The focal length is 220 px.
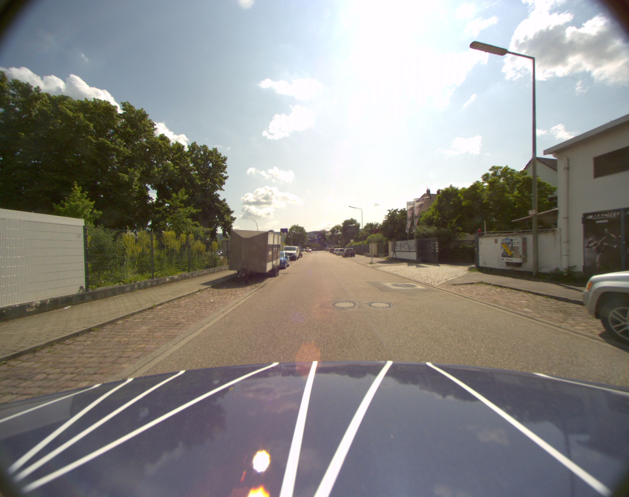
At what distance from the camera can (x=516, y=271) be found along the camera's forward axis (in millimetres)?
9446

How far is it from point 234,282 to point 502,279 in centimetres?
1219

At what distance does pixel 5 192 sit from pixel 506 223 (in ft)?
108

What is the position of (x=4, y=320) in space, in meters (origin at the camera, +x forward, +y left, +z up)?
(4.60, 6.47, -1.44)

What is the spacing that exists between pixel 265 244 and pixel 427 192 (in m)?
40.7

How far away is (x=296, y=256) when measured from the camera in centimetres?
2974

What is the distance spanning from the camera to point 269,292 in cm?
908

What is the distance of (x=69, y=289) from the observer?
22.3ft

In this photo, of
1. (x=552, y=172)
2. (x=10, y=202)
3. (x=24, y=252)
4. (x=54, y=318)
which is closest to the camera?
(x=54, y=318)

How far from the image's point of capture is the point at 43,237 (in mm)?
6199

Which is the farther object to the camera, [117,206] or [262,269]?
[117,206]

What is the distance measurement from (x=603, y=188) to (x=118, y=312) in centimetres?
1416

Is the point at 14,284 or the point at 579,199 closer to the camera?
the point at 14,284

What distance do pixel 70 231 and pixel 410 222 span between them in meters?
21.8

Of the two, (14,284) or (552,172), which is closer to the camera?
(14,284)

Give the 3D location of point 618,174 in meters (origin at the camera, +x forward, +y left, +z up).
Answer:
(6.18, -8.46, 2.13)

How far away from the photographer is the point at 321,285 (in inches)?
396

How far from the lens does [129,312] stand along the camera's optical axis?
19.2 ft

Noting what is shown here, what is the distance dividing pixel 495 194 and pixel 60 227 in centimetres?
2366

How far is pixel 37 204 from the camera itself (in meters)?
13.5

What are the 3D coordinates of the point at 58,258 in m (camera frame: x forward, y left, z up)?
(6.52, 7.60, -0.22)

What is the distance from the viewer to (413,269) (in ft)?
50.1

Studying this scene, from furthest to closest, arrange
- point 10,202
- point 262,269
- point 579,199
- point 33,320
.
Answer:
point 10,202
point 262,269
point 579,199
point 33,320
